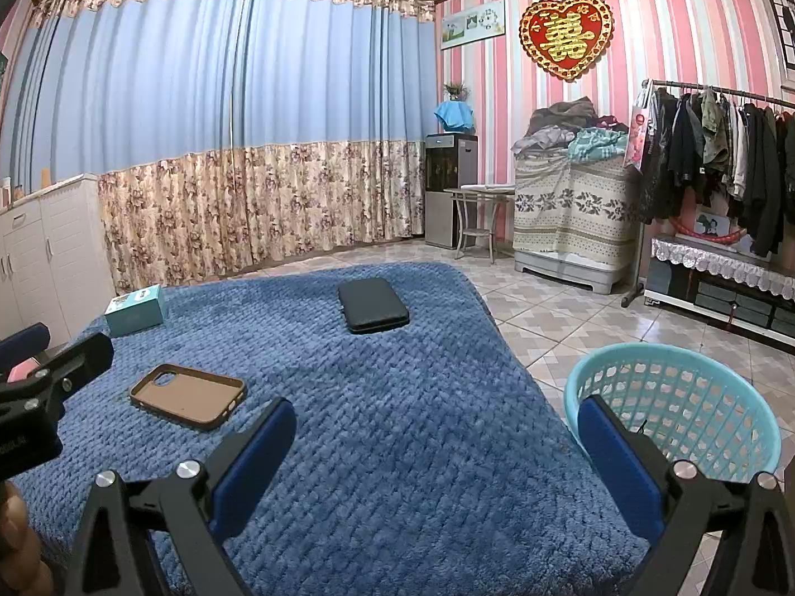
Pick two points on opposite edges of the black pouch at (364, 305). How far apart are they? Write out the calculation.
True span ≈ 8.4 cm
Edges: (343, 312), (399, 296)
Apparent span = √((399 - 343)² + (312 - 296)²) = 58 px
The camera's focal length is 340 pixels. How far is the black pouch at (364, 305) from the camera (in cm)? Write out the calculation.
Depth = focal length × true span / apparent span = 340 × 8.4 / 58 = 49.2 cm
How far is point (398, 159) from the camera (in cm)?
300.3
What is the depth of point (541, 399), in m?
0.31
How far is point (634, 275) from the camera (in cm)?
200.4
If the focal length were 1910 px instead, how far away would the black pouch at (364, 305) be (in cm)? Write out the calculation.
Depth = focal length × true span / apparent span = 1910 × 8.4 / 58 = 276.6 cm
